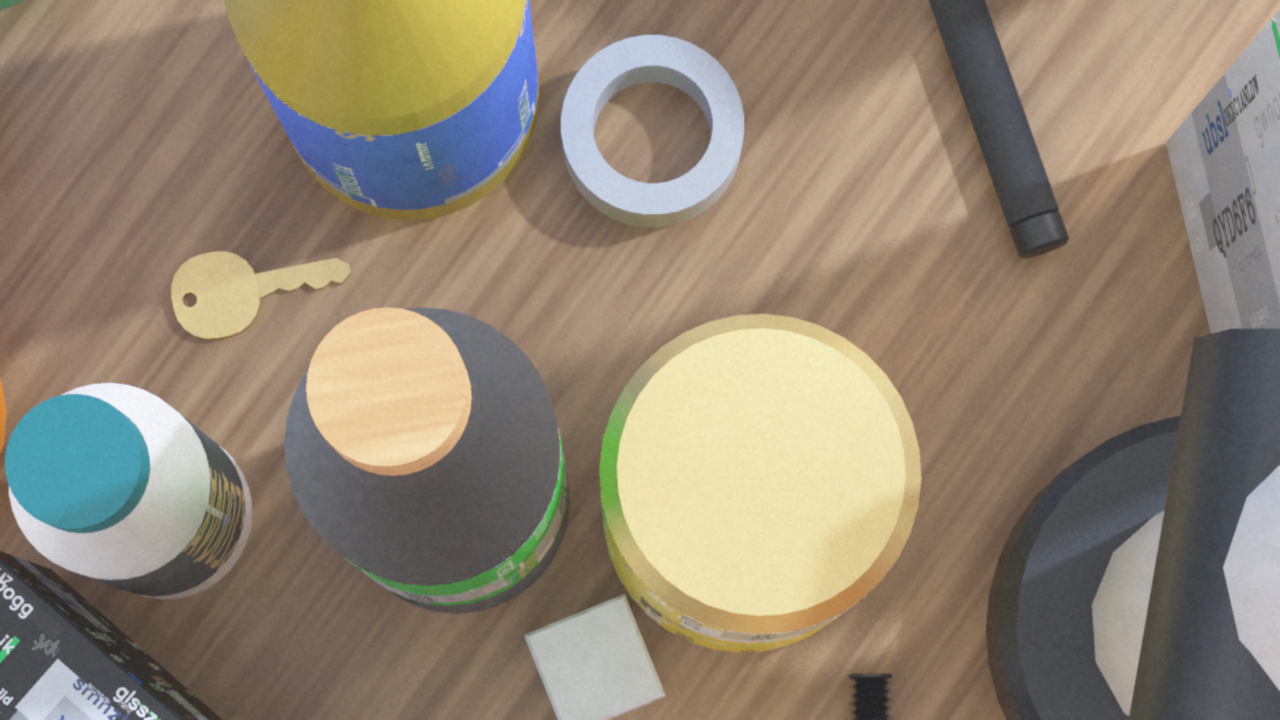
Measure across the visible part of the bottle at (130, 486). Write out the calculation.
Actual span: about 4.4 cm
Endpoints: (69, 569), (183, 416)
Apparent span = sqrt((183 - 69)^2 + (569 - 416)^2) = 191 px
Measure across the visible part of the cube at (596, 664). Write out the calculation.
Actual span: about 2.7 cm
Endpoints: (545, 686), (644, 645)
Apparent span = sqrt((644 - 545)^2 + (686 - 645)^2) = 107 px
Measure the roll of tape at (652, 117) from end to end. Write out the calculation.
Actual span: about 5.1 cm
Endpoints: (652, 35), (652, 227)
Apparent span = 227 - 35 = 192 px
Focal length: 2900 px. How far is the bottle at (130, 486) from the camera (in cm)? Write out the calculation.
Depth = focal length * actual span / apparent span = 2900 * 4.4 / 191 = 66.8 cm
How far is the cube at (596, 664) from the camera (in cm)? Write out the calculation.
Depth = focal length * actual span / apparent span = 2900 * 2.7 / 107 = 73.2 cm
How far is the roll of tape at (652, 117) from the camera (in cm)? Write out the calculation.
Depth = focal length * actual span / apparent span = 2900 * 5.1 / 192 = 77.0 cm
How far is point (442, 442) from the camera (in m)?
0.542
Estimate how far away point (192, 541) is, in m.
0.693
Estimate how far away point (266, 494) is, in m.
0.772
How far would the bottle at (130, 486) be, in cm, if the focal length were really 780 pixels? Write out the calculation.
Depth = focal length * actual span / apparent span = 780 * 4.4 / 191 = 18.0 cm
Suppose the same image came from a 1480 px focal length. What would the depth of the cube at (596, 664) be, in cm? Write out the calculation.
Depth = focal length * actual span / apparent span = 1480 * 2.7 / 107 = 37.3 cm
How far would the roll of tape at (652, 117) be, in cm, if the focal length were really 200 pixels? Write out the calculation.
Depth = focal length * actual span / apparent span = 200 * 5.1 / 192 = 5.3 cm
